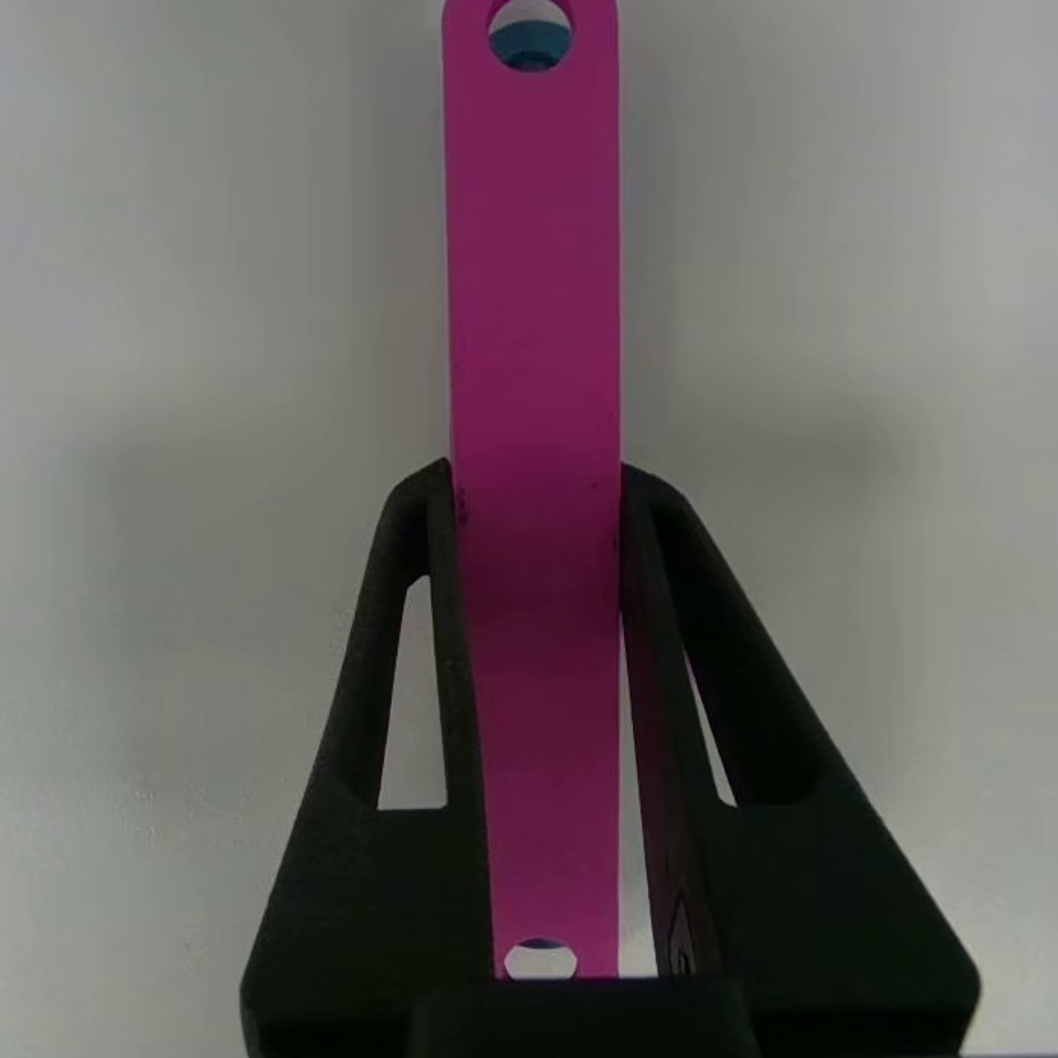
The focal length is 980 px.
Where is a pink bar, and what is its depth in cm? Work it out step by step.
Position in the image: (530, 456)
Edge pixels: (454, 489), (621, 487)
Apparent span = sqrt((621 - 454)**2 + (489 - 487)**2) = 167 px
Actual span ~ 1.9 cm
Distance = focal length * actual span / apparent span = 980 * 1.9 / 167 = 11.1 cm
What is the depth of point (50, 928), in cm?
13.9
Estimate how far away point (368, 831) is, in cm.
7.7
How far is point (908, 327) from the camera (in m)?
0.128
